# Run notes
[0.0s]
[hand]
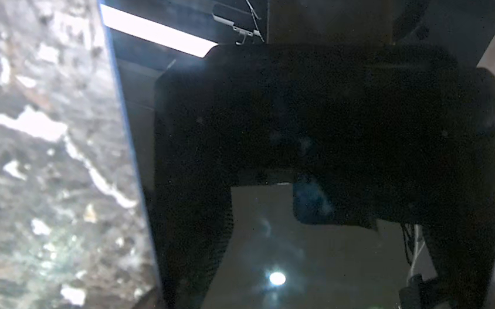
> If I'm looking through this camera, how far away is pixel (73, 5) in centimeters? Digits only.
7.3
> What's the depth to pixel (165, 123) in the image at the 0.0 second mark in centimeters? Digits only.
7.8
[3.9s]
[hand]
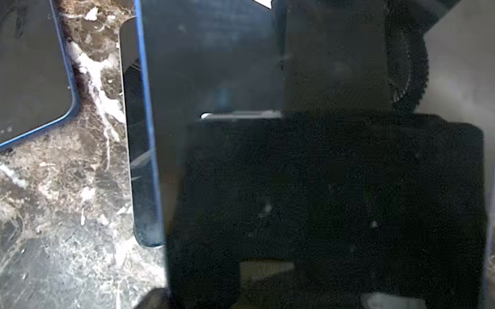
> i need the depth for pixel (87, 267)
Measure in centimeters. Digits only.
27.8
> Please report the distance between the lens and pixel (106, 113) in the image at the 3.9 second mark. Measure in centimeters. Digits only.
29.0
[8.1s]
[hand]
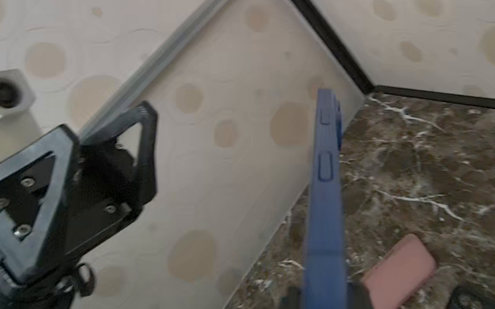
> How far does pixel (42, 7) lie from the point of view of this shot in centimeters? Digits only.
72.1
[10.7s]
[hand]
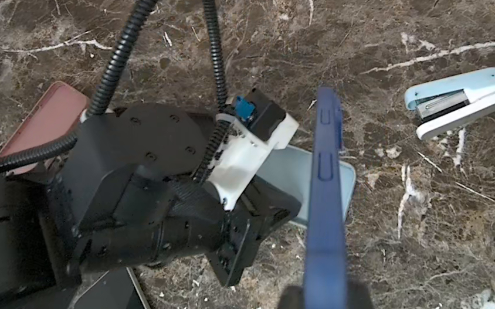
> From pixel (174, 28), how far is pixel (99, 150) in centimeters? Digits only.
36.6
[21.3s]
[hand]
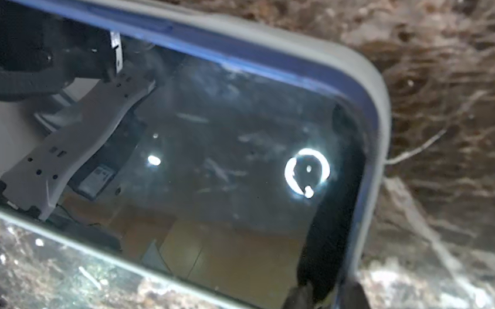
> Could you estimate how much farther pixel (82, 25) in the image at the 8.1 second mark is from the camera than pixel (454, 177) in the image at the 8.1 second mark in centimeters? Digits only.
10.9
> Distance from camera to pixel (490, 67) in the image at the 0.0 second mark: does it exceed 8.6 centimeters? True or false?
False
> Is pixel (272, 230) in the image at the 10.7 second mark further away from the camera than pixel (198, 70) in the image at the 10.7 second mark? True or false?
False
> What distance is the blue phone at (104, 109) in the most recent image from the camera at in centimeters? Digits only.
10.9
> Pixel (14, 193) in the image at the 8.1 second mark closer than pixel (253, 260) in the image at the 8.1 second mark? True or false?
True
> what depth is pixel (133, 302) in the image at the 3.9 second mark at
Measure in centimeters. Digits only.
26.9
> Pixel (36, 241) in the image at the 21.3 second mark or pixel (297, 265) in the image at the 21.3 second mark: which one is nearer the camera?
pixel (297, 265) in the image at the 21.3 second mark
